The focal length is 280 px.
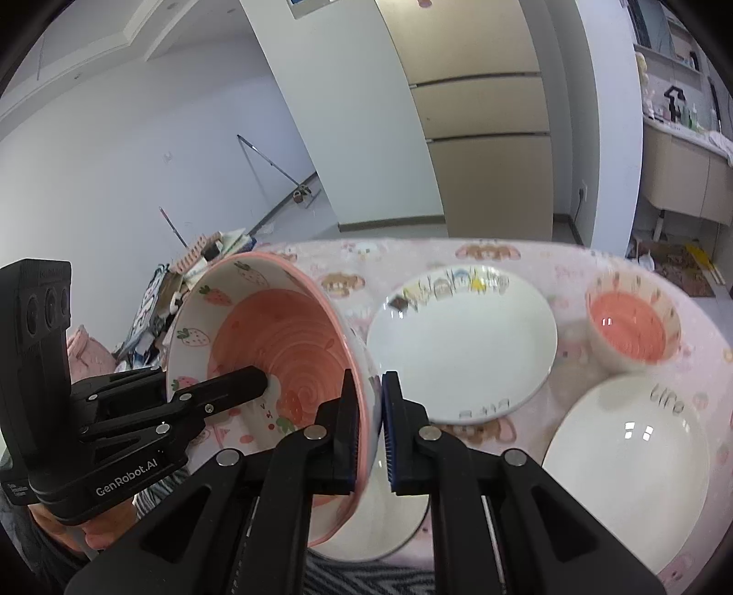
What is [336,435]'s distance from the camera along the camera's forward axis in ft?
0.25

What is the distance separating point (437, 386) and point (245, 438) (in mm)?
193

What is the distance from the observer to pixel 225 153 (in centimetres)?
235.0

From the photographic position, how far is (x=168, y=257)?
201.8 centimetres

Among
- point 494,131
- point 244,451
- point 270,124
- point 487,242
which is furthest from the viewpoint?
point 270,124

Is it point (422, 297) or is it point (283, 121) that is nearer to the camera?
point (422, 297)

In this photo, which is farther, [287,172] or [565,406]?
[287,172]

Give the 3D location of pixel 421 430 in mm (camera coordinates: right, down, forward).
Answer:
(17, 37, 77)

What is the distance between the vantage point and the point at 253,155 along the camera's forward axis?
266.2 cm

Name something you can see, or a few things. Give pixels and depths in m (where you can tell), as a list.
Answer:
- small pink strawberry bowl (630, 330)
- white bowl (390, 517): 0.193 m

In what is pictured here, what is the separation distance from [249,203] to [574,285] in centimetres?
310.0

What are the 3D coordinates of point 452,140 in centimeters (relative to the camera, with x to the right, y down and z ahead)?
(34.8, -66.4, 94.9)

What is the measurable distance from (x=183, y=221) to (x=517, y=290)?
2686mm

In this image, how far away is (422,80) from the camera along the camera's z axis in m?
0.80

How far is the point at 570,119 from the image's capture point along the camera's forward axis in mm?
969

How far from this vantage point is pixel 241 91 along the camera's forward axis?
2269 mm

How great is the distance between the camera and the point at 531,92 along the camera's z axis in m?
0.66

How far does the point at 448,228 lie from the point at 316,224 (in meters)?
1.50
